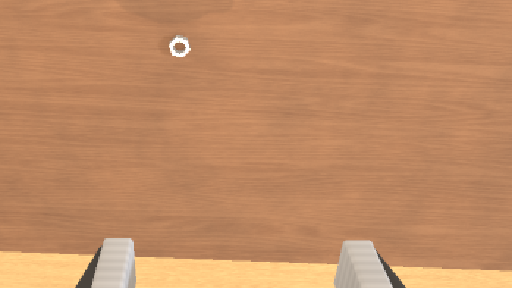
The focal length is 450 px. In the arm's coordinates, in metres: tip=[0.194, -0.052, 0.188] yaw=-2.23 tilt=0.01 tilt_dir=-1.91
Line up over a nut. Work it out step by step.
Nut: pixel (176, 52)
Going straight down, the gripper lands at: (212, 28)
Offset right in the image: about -0.025 m
Offset up in the image: about -0.015 m
Image right, in the arm's axes = (cos(yaw), sin(yaw)) = (cos(-2.23), sin(-2.23)) = (-0.612, -0.790)
Image up, in the arm's axes = (-sin(yaw), cos(yaw)) = (0.790, -0.612)
Move = offset right * image right + offset up * image up = -0.025 * (-0.612, -0.790) + (-0.015) * (0.790, -0.612) = (0.003, 0.029) m
Goal = tip + move = (0.194, -0.052) + (0.003, 0.029) = (0.197, -0.023) m
Distance to move = sqrt(0.003^2 + 0.029^2) = 0.029 m
Lined up before moving (within 0.02 m)? 0.029 >= 0.02, so no
